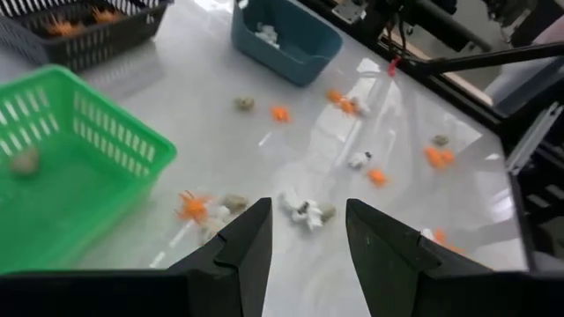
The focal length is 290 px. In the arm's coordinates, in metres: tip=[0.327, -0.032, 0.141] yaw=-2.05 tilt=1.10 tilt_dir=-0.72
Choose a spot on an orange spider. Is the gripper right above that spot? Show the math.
Orange spider: at (195, 211)
Where the gripper would land: (216, 300)
Error right in the picture ≈ -0.029 m
Error up in the picture ≈ 0.066 m
Picture right, in the arm's axes = (cos(yaw), sin(yaw)) = (cos(-2.05), sin(-2.05)) = (-0.461, -0.887)
Picture up, in the arm's axes = (-sin(yaw), cos(yaw)) = (0.887, -0.461)
Move = error right · picture right + error up · picture up = -0.029 · (-0.461, -0.887) + 0.066 · (0.887, -0.461) = (0.072, -0.005) m
New position = tip + move = (0.327, -0.032) + (0.072, -0.005) = (0.399, -0.037) m
Distance to move = √(0.072² + (-0.005)²) = 0.072 m
Lined up (within 0.02 m)? 0.072 ≥ 0.02, so no
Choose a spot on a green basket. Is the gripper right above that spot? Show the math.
Green basket: at (107, 155)
Where the gripper would land: (216, 300)
Error right in the picture ≈ -0.108 m
Error up in the picture ≈ 0.097 m
Picture right, in the arm's axes = (cos(yaw), sin(yaw)) = (cos(-2.05), sin(-2.05)) = (-0.461, -0.887)
Picture up, in the arm's axes = (-sin(yaw), cos(yaw)) = (0.887, -0.461)
Move = error right · picture right + error up · picture up = -0.108 · (-0.461, -0.887) + 0.097 · (0.887, -0.461) = (0.136, 0.051) m
New position = tip + move = (0.327, -0.032) + (0.136, 0.051) = (0.463, 0.019) m
Distance to move = √(0.136² + 0.051²) = 0.145 m
Lined up (within 0.02 m)? 0.145 ≥ 0.02, so no
